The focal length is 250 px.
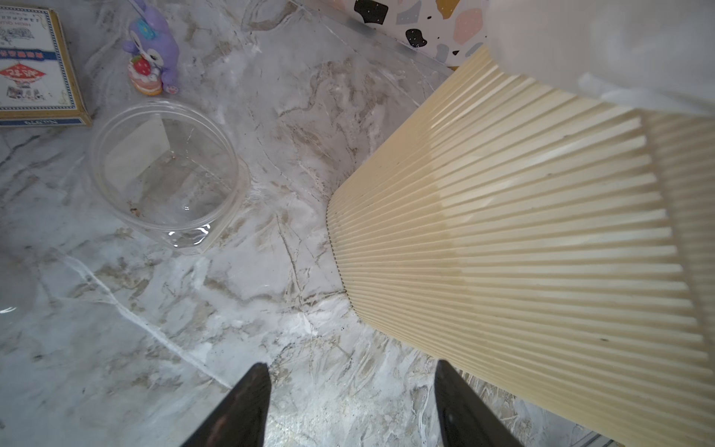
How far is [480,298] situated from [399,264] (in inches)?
2.78

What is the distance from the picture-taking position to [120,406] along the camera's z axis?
21.4 centimetres

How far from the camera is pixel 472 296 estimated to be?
14.8 cm

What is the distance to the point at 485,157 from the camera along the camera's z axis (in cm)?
12.0

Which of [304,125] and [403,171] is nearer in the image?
[403,171]

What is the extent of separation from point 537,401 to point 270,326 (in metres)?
0.240

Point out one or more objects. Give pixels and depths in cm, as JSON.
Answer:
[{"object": "paper label", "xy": [140, 151], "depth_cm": 24.6}]

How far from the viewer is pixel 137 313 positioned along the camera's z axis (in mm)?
228

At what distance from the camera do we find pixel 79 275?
0.214 metres

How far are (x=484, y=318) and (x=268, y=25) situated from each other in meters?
0.402

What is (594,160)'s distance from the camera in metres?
0.086

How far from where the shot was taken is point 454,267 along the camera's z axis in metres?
0.153

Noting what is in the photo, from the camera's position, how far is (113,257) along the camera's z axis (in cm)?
22.6

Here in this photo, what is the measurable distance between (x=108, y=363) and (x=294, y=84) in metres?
0.341

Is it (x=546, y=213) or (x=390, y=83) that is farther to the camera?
(x=390, y=83)

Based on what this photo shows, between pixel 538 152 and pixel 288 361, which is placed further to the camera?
pixel 288 361

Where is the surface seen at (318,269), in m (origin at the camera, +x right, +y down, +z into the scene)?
(-0.043, 0.044, 0.315)

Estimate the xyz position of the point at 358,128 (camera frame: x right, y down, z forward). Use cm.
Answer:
(0.7, -14.6, 37.6)
